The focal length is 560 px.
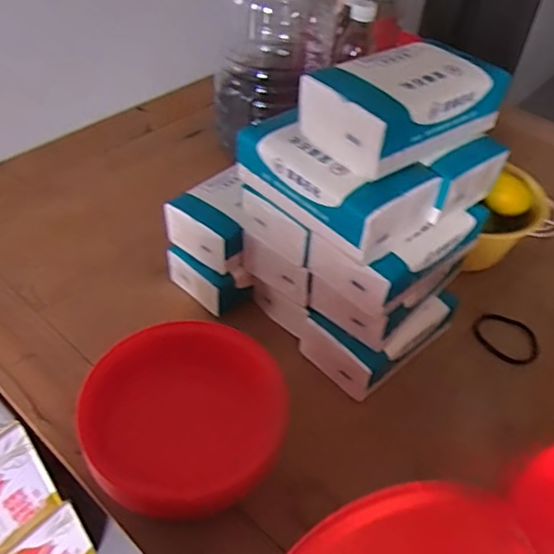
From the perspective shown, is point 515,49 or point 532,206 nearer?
point 532,206

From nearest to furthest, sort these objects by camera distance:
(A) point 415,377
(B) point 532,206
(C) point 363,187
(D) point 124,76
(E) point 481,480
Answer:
1. (C) point 363,187
2. (E) point 481,480
3. (A) point 415,377
4. (B) point 532,206
5. (D) point 124,76

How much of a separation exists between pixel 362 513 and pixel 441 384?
0.356 m

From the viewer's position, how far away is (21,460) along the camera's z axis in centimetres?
86.7

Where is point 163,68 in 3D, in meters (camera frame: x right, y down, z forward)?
(-0.246, -0.451, 1.208)

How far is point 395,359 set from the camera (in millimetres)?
555

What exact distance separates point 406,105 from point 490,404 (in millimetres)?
333

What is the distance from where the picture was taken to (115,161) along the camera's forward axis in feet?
2.768

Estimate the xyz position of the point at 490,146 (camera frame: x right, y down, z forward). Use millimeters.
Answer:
(190, -116, 497)

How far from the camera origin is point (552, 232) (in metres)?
0.806

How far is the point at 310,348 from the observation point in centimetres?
59.0

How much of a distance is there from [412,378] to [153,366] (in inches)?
10.72

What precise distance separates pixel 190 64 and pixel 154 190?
22.83 inches

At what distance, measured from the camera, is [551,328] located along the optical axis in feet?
2.188

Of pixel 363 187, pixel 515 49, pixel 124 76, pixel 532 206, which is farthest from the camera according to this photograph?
pixel 515 49

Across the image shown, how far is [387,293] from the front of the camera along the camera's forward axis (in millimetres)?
463

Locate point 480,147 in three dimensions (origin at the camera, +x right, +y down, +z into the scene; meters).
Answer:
(0.179, -0.115, 0.495)

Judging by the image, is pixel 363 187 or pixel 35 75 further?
pixel 35 75

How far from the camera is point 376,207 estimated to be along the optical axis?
0.426 m

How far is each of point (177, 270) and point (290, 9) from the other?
1.489 feet

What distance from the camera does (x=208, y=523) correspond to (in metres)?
0.487
